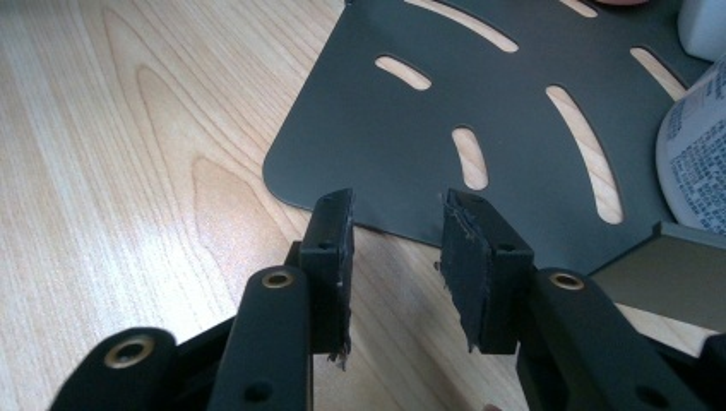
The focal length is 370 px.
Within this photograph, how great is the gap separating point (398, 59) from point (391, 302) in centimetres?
9.6

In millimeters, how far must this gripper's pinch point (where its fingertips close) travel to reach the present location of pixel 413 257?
10

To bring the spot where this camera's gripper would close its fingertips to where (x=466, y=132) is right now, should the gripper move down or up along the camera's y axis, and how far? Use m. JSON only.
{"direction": "up", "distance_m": 0.035}

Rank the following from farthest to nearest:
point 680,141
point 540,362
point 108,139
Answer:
point 108,139
point 680,141
point 540,362

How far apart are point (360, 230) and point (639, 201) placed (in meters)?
0.088

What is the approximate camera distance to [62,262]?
0.391ft

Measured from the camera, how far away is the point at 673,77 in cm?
13.7

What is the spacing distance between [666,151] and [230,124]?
0.485ft

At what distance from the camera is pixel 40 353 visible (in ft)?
0.350

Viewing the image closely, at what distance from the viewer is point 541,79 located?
0.459ft

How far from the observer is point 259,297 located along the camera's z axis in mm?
64

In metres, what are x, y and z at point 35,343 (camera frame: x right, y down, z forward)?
(-0.096, 0.040, 0.108)

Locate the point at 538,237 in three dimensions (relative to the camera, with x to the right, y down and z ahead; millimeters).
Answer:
(54, 9, 113)

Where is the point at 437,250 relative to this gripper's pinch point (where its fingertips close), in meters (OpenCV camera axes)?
(0.014, 0.005, 0.002)

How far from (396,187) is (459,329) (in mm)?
48

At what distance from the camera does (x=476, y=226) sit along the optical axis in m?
0.075

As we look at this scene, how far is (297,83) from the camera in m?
0.148

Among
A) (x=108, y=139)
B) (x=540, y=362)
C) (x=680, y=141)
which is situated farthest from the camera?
(x=108, y=139)

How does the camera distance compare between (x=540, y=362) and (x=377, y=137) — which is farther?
(x=377, y=137)

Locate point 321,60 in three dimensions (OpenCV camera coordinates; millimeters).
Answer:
(-16, -60, 151)

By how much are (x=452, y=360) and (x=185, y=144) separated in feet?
0.383

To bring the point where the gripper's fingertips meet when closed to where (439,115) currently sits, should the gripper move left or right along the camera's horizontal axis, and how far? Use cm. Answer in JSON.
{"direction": "right", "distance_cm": 1.9}

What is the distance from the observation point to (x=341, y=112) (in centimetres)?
13.9

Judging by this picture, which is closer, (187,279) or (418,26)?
(187,279)

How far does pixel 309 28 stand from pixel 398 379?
0.143 meters

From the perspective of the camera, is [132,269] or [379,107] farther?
[379,107]

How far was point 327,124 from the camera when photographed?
0.137 m
